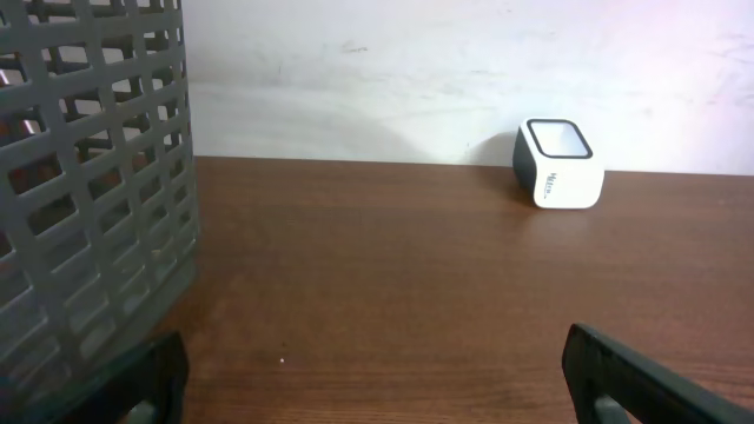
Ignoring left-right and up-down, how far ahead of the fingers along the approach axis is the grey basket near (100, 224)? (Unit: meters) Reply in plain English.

Around 0.13 meters forward.

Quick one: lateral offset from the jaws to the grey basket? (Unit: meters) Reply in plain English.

About 0.17 meters left.

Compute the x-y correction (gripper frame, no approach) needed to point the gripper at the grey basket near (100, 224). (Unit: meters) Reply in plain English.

Move 0.17 meters left and 0.03 meters down.

